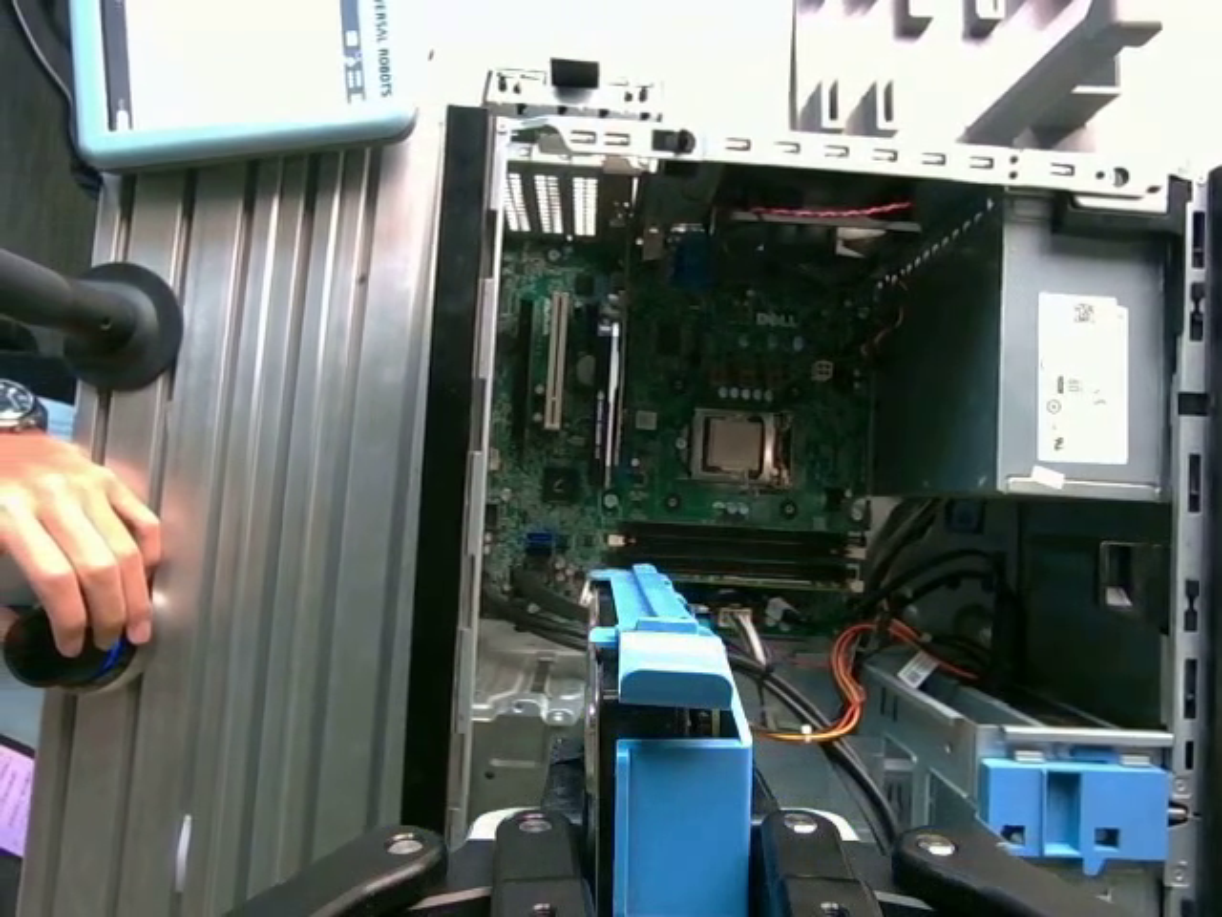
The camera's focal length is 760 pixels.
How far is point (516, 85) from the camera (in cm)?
37.2
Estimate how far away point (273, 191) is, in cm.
49.9
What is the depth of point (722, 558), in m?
0.469
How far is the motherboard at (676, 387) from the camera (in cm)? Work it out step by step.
Real size ≈ 20.8 cm
Edge pixels: (676, 239), (676, 579)
Size in the image = 579 − 239 = 340 px
Distance from the camera = focal length × real size ÷ size in the image = 760 × 20.8 ÷ 340 = 46.5 cm
